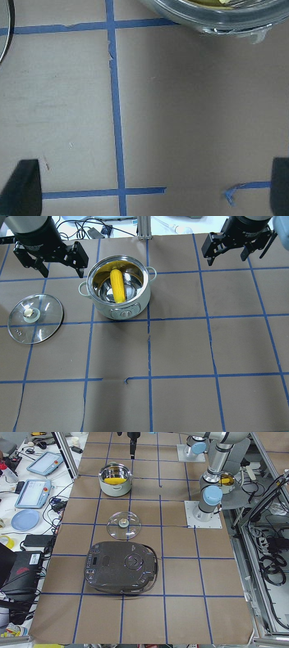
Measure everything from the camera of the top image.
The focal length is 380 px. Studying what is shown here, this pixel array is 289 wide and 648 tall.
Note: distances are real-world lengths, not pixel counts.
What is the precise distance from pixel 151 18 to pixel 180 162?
206mm

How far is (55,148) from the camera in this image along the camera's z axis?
1.772 ft

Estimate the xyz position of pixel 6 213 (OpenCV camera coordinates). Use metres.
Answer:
(-0.039, 0.030, 0.110)

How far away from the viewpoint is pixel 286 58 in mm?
511

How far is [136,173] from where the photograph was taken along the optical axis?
554mm

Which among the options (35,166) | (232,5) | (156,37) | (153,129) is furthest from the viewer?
(153,129)

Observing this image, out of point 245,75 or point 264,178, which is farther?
point 264,178

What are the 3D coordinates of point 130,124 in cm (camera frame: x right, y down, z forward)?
(-1.9, 2.2, 53.2)

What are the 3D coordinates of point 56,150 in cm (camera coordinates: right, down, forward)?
(-12.4, 5.9, 54.1)

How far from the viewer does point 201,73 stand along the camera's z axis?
1.686 ft

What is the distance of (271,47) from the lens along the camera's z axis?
0.507m

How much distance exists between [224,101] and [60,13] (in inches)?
9.78

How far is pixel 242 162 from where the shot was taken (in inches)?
21.78

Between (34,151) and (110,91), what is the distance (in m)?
0.139

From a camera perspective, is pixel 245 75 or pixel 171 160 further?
pixel 171 160

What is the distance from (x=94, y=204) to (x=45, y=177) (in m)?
0.080

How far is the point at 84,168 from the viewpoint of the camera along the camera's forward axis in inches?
21.66

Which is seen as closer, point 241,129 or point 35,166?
point 35,166

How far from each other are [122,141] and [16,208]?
1.392ft

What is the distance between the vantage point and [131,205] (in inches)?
22.37

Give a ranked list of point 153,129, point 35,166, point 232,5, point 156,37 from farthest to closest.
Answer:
point 153,129
point 156,37
point 232,5
point 35,166

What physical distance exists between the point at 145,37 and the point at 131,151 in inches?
6.33

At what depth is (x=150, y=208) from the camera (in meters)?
0.571
